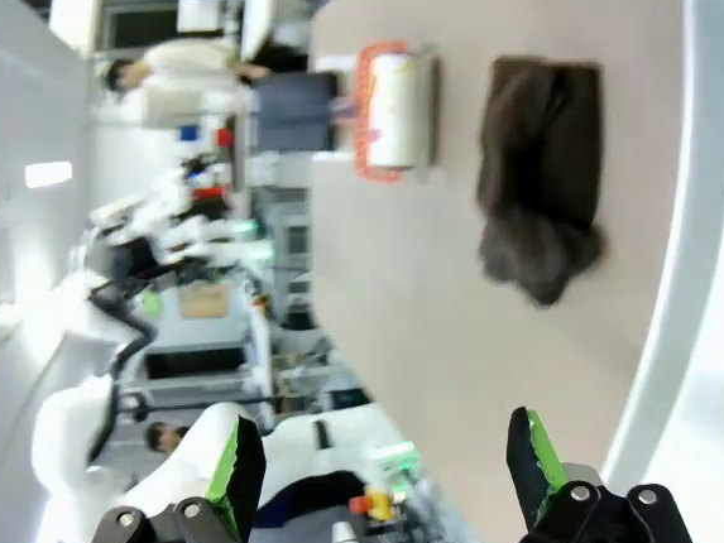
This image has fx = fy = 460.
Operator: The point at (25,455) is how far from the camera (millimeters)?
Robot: 2418 millimeters
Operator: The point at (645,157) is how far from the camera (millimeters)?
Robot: 204 millimeters
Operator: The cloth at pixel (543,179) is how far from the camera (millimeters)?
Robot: 253 millimeters
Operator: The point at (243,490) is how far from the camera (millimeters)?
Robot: 107 millimeters
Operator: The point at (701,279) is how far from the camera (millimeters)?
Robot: 169 millimeters
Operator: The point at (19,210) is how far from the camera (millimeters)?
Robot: 2827 millimeters
